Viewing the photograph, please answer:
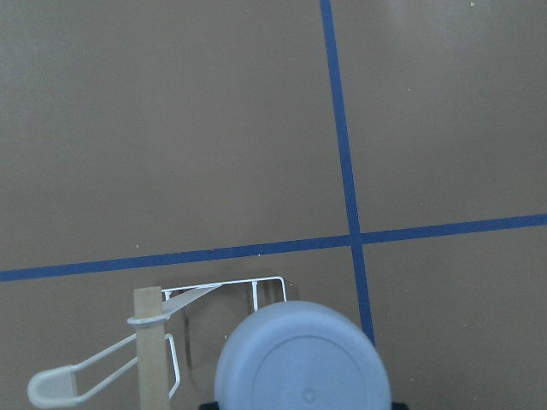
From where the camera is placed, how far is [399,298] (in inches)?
13.94

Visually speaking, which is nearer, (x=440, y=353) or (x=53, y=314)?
(x=440, y=353)

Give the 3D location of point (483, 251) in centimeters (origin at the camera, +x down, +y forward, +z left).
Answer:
(4.0, 35.4, -18.7)

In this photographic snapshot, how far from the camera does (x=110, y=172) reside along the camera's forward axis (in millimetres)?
382

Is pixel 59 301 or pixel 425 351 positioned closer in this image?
pixel 425 351

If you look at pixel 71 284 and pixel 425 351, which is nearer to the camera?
pixel 425 351

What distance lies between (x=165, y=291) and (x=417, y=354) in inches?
9.05

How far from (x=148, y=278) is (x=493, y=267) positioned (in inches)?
12.29

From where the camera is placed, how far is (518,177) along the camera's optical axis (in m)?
0.358

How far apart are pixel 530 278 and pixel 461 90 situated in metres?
0.181

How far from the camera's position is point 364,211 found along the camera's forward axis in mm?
364

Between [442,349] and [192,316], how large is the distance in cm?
22.3

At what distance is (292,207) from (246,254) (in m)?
0.061

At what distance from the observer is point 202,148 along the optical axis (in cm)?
37.9

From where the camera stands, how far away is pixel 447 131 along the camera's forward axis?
0.367 m

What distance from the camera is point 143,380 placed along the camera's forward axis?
0.624 feet

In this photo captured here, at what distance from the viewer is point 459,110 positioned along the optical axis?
1.207 feet

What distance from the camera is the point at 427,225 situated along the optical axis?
1.178 ft

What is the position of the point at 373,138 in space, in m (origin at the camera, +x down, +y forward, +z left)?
(-0.063, 0.370, -0.094)

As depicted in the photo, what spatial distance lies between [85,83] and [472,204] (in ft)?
1.268

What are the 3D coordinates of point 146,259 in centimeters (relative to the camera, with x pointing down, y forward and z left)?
(4.9, 37.0, 11.8)
